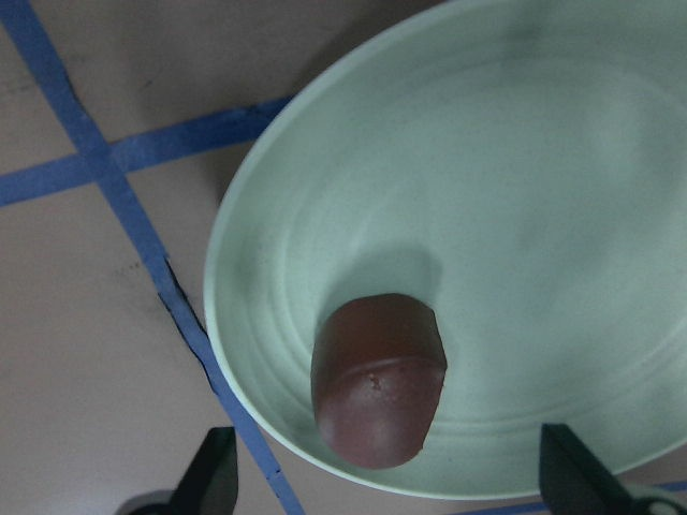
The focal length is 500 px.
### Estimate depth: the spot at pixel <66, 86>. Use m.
roughly 0.14 m

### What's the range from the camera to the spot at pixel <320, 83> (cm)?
roughly 12 cm

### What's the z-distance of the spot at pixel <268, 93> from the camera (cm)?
roughly 15 cm

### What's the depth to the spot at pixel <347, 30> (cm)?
roughly 14 cm

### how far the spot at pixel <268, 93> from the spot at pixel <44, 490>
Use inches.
roughly 10 in

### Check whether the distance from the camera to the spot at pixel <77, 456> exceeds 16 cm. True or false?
true

